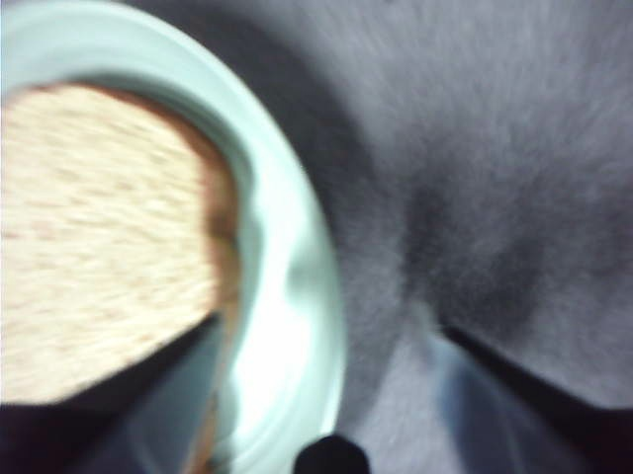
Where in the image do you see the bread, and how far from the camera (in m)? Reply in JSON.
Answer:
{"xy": [100, 228], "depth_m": 0.155}

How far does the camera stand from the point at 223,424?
6.74 inches

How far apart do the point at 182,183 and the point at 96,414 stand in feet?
0.277

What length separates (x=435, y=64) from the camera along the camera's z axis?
127 millimetres

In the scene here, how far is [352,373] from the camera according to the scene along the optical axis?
0.493 ft

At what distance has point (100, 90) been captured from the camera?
149 mm

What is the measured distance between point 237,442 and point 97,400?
0.100 m

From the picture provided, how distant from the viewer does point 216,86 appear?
135 mm

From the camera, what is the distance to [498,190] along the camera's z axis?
4.97 inches

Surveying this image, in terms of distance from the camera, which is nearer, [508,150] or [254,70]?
[508,150]

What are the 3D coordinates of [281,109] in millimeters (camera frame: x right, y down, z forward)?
(-14, -42, 146)

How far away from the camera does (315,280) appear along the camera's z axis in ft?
0.473

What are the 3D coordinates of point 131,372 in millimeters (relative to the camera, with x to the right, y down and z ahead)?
(-39, 28, 91)

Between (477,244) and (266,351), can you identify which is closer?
(477,244)

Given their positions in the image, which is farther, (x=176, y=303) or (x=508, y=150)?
(x=176, y=303)

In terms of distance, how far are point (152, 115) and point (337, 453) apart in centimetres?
11.3

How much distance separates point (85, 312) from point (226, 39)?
0.108 metres

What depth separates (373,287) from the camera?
143mm
